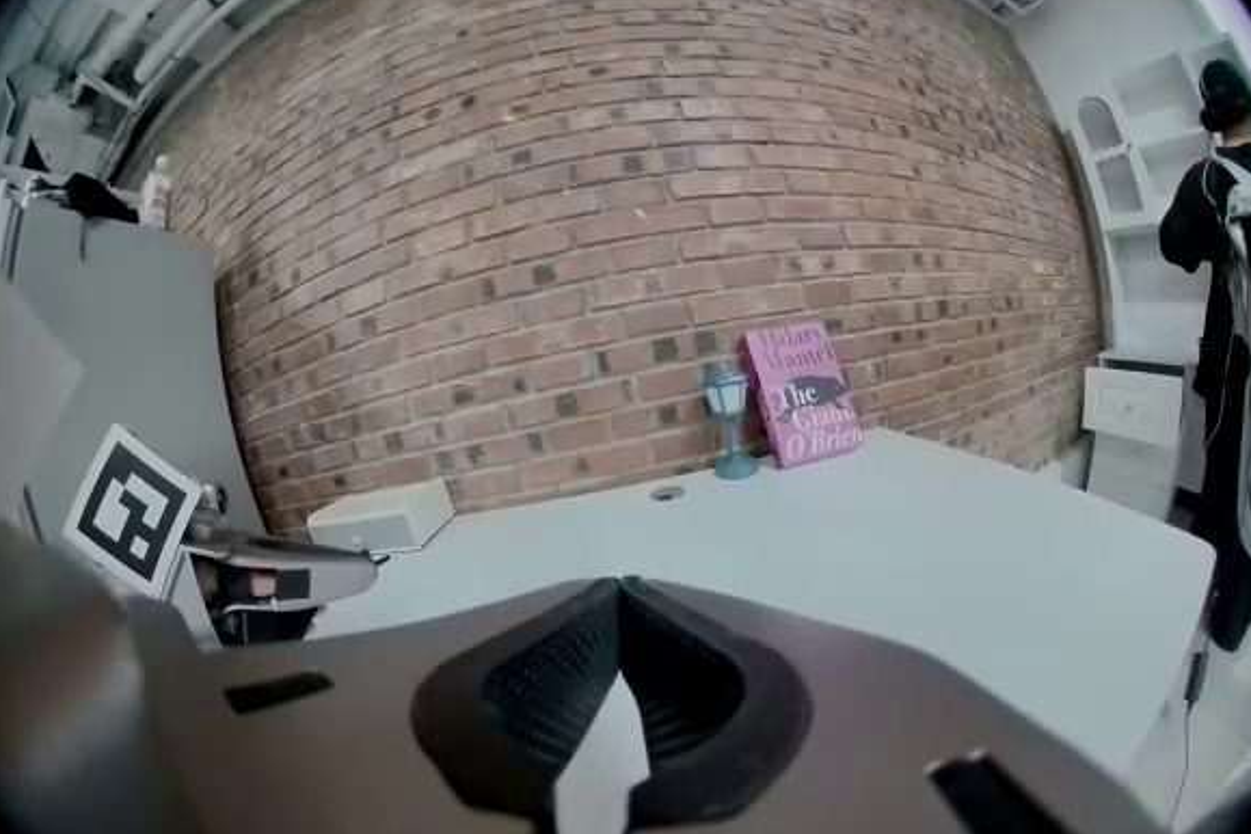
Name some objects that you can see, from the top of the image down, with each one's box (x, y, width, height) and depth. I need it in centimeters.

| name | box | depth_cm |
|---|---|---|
| pink book | [745, 322, 117, 145] | 50.5 |
| blue lantern | [702, 363, 56, 117] | 48.7 |
| white box | [307, 480, 147, 73] | 44.8 |

